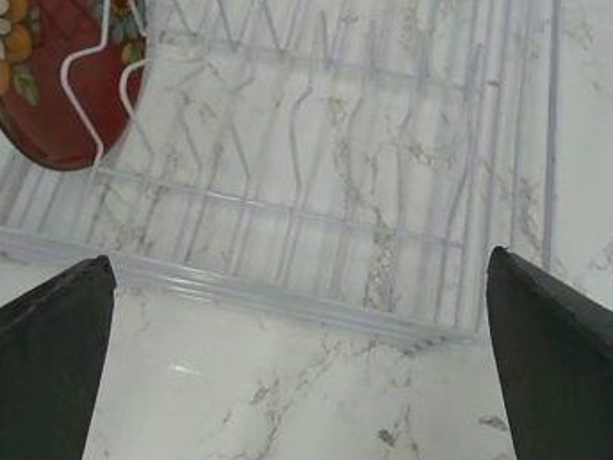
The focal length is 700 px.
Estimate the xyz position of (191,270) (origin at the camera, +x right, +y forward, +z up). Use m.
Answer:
(-0.067, 0.410, -0.023)

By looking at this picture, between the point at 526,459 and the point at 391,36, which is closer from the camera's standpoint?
the point at 526,459

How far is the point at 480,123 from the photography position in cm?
46.4

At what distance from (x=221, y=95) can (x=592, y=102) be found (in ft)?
0.846

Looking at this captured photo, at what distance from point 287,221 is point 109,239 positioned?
0.352ft

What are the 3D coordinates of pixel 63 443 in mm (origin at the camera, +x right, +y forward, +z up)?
(-42, 122, -37)

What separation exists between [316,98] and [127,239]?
0.155 m

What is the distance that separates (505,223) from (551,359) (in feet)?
1.122

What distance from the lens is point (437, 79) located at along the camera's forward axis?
48.0 centimetres

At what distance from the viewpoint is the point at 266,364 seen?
397 mm

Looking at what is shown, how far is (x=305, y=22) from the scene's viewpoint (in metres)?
0.490

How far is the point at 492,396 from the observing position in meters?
0.400

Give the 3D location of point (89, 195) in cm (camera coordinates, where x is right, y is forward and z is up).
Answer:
(-13.3, 42.7, 2.2)

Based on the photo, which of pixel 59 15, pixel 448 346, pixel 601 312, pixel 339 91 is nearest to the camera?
pixel 601 312

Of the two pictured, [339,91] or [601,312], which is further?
[339,91]

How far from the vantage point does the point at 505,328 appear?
13.7cm

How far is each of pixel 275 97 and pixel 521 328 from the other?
0.359m

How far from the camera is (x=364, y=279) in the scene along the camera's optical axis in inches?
16.58

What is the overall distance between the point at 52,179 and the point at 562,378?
0.380 metres

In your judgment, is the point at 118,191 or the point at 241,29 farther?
the point at 241,29

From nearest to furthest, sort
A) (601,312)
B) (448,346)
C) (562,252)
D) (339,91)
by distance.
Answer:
(601,312), (448,346), (562,252), (339,91)

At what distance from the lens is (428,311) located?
0.417m

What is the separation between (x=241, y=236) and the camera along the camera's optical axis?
0.425m
